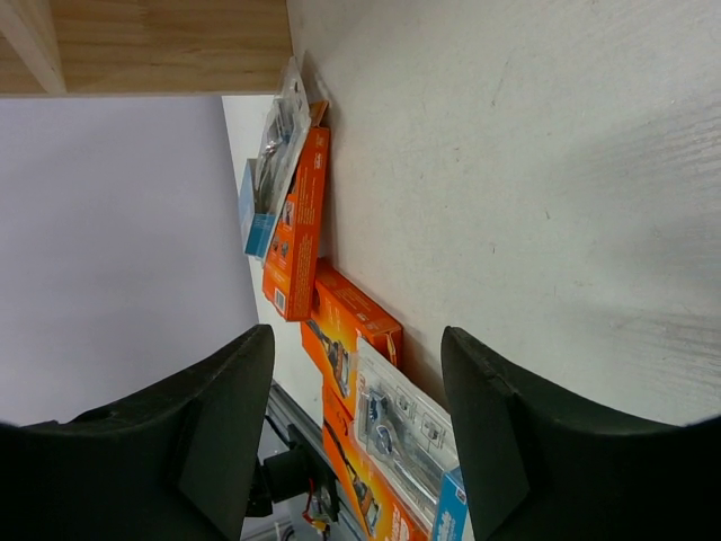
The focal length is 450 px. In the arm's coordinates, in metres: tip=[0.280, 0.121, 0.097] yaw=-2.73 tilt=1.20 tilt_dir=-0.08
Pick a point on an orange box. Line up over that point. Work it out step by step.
Orange box: pixel (288, 271)
Where the gripper would land: (556, 279)
Error right in the image ≈ -0.240 m
Error up in the image ≈ -0.085 m
Image right, in the arm's axes = (cos(yaw), sin(yaw)) = (cos(-2.73), sin(-2.73)) = (-0.916, -0.400)
Image up, in the arm's axes = (-sin(yaw), cos(yaw)) = (0.400, -0.916)
Move = error right * image right + error up * image up = -0.240 * (-0.916, -0.400) + (-0.085) * (0.400, -0.916) = (0.186, 0.174) m
Target = tip + move = (0.280, 0.121) + (0.186, 0.174) = (0.466, 0.295) m
Distance to move = sqrt(0.186^2 + 0.174^2) = 0.255 m
Lined up already (within 0.02 m)? 0.255 >= 0.02, so no
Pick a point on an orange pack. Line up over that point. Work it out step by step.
Orange pack: pixel (384, 517)
Where the gripper would land: (556, 279)
Error right in the image ≈ -0.092 m
Error up in the image ≈ -0.243 m
Image right, in the arm's axes = (cos(yaw), sin(yaw)) = (cos(-2.73), sin(-2.73)) = (-0.916, -0.400)
Image up, in the arm's axes = (-sin(yaw), cos(yaw)) = (0.400, -0.916)
Move = error right * image right + error up * image up = -0.092 * (-0.916, -0.400) + (-0.243) * (0.400, -0.916) = (-0.013, 0.259) m
Target = tip + move = (0.280, 0.121) + (-0.013, 0.259) = (0.267, 0.380) m
Distance to move = sqrt((-0.013)^2 + 0.259^2) = 0.259 m
Lined up already (within 0.02 m)? 0.259 >= 0.02, so no
